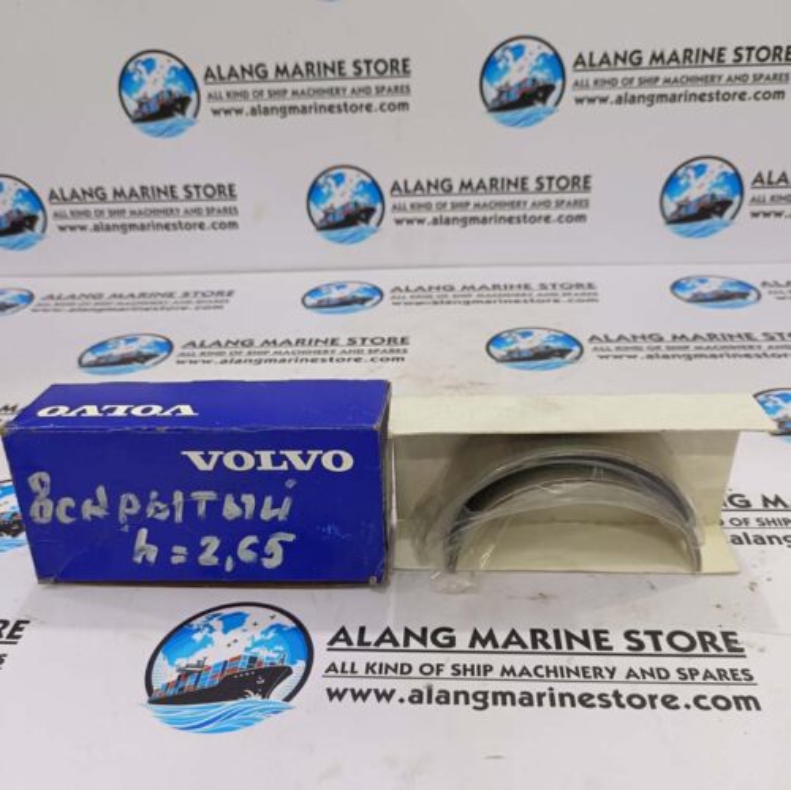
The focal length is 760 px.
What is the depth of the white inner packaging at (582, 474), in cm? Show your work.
Endpoints: (393, 431), (772, 431)
Actual size ~ 16.6 cm
Apparent size = 772 - 393 = 379 px
Distance = focal length * actual size / apparent size = 760 * 16.6 / 379 = 33.3 cm
